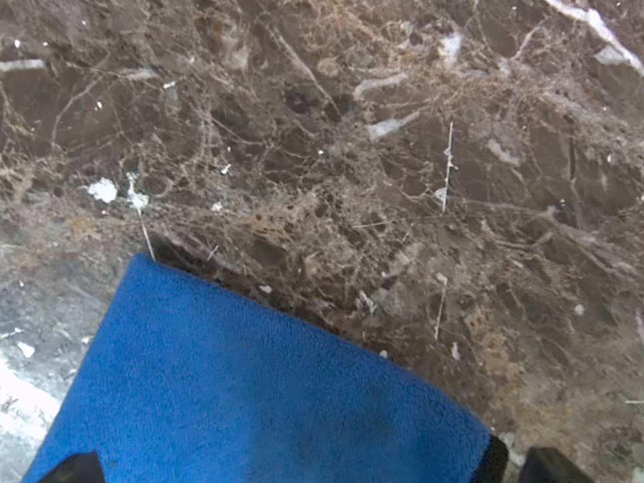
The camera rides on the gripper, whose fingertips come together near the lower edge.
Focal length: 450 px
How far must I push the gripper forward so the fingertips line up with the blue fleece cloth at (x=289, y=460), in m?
0.038 meters
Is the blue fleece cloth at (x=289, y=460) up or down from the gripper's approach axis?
down
